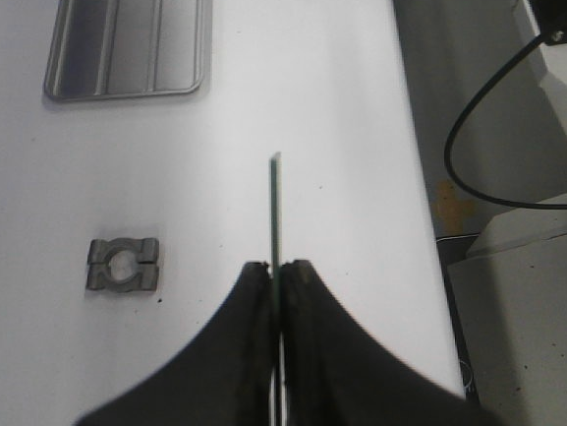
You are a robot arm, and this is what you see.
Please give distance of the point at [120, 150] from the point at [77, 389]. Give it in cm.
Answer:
19.0 cm.
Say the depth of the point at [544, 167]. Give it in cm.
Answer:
118.4 cm.
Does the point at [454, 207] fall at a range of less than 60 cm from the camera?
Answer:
No.
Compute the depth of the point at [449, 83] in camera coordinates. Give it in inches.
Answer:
50.4 in.
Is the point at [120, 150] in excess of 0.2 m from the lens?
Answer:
Yes.
